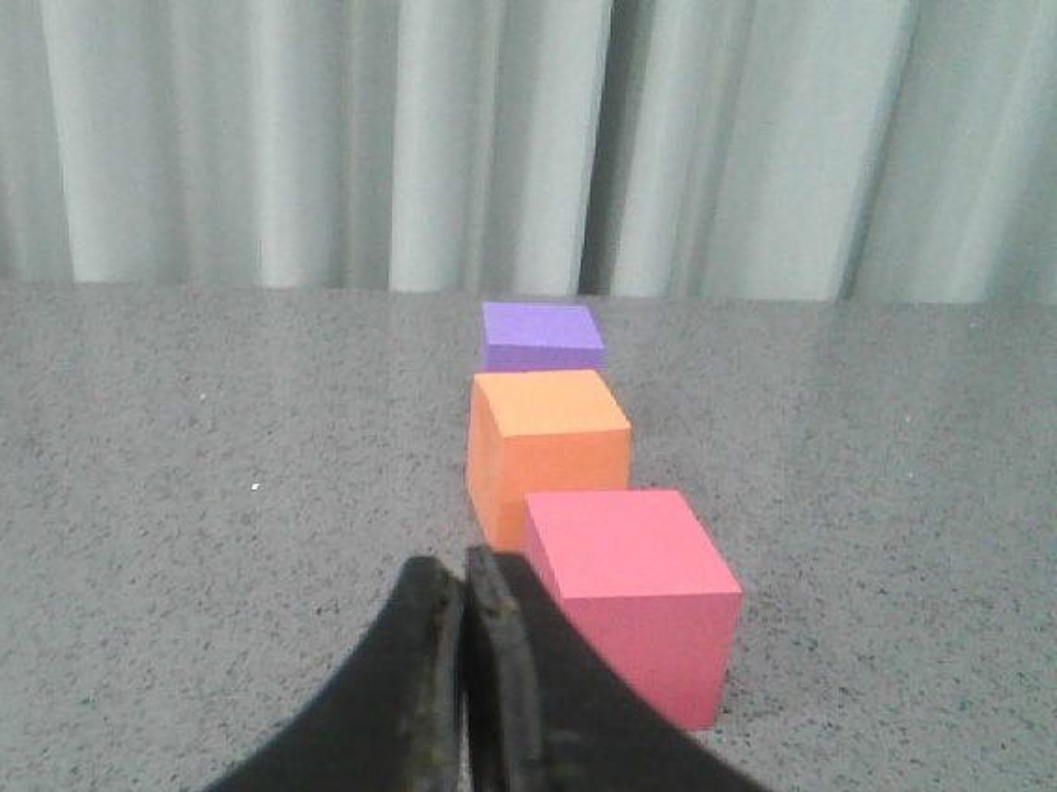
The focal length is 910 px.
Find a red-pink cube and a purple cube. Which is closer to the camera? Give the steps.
Red-pink cube: pixel (628, 561), depth ≈ 30.5 cm
Purple cube: pixel (527, 335), depth ≈ 47.5 cm
Compare the depths: 30.5 < 47.5
Closer to the camera: red-pink cube
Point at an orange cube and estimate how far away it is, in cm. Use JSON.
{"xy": [548, 430], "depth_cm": 38.0}
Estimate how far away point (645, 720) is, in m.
0.08
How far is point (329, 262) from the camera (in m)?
0.70
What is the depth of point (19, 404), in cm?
50.2
